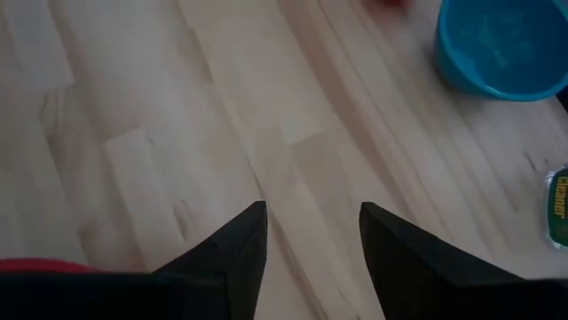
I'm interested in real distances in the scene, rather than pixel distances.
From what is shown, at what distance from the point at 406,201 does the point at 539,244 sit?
16.2 cm

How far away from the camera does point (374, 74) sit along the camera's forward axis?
35.3cm

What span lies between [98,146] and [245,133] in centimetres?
15.9

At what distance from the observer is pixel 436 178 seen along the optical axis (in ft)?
1.090

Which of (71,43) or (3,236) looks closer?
(3,236)

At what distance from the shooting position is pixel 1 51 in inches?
12.70

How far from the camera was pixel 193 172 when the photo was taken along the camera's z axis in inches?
12.27

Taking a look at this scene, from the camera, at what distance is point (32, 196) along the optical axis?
0.964 ft

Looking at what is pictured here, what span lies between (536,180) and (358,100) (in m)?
0.235

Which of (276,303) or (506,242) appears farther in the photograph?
(506,242)

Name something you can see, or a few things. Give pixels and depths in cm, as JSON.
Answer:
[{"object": "blue bowl", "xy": [497, 44], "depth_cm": 35.0}]

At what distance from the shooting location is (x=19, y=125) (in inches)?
12.10

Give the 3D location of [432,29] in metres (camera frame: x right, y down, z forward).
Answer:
(0.193, -0.172, 0.372)

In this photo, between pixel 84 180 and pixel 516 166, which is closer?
pixel 84 180

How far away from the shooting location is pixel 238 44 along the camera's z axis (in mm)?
346

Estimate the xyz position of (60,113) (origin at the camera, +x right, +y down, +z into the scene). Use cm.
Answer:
(-24.8, -5.3, 31.3)

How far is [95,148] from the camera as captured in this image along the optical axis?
309mm

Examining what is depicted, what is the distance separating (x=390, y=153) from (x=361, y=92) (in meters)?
0.082
